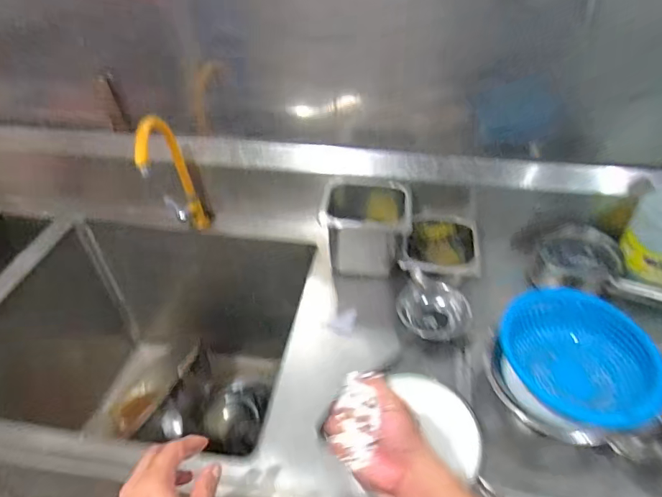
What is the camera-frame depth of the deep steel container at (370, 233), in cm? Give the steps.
Edge pixels: (364, 178), (364, 276)
Physical span parallel to the image plane ~ 20.7 cm
Span in the image = 276 - 178 = 98 px
Focal length ~ 460 px
Distance from the camera = focal length * physical span / span in the image = 460 * 20.7 / 98 = 97.2 cm
